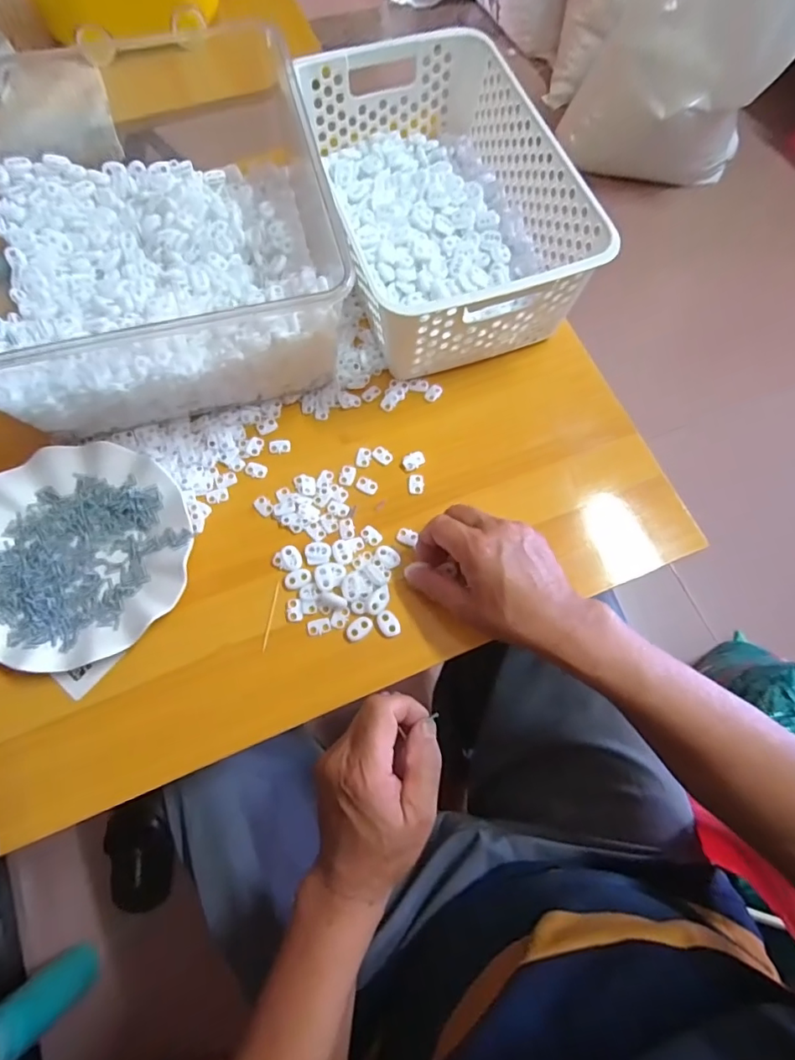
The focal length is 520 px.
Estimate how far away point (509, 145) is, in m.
0.441
